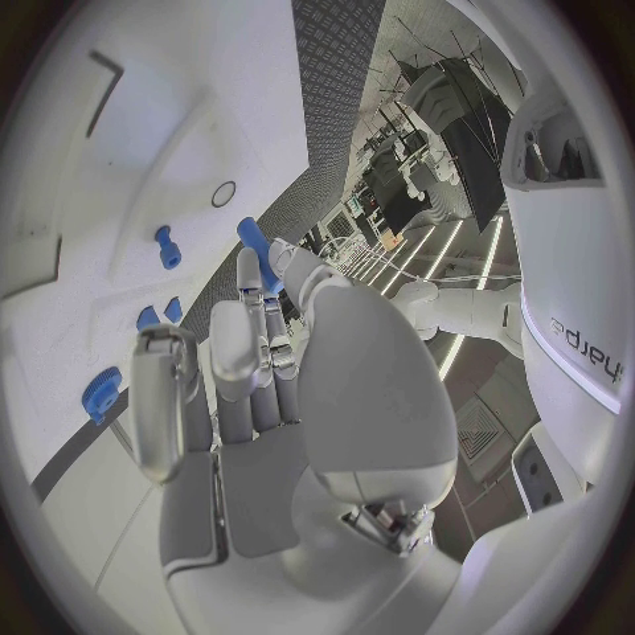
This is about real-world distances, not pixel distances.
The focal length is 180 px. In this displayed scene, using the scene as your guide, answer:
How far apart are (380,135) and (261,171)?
2.284m

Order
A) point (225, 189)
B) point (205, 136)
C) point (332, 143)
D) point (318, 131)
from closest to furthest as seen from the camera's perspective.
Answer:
1. point (205, 136)
2. point (225, 189)
3. point (318, 131)
4. point (332, 143)

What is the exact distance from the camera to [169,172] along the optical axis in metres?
0.061

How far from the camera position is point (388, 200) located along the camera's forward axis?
7.943 feet

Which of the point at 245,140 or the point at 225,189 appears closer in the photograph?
the point at 245,140

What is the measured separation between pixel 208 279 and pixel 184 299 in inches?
1.49

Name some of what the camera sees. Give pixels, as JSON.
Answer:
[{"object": "gear", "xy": [99, 392]}, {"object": "board", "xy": [131, 159]}]

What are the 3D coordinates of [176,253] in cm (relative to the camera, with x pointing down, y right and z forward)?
(-3.1, -8.2, 8.8)

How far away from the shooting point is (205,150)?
70 mm

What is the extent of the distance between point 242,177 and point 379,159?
204.0 cm

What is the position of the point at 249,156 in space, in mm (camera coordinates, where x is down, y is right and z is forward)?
(-91, -44, 102)

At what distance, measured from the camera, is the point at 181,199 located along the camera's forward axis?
8.2 centimetres

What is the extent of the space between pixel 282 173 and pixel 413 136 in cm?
233.9

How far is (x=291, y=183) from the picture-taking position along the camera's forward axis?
198 mm

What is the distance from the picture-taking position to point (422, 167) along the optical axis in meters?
1.583

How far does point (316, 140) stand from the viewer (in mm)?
152

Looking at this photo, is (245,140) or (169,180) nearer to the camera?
(169,180)

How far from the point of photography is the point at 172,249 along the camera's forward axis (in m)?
0.087
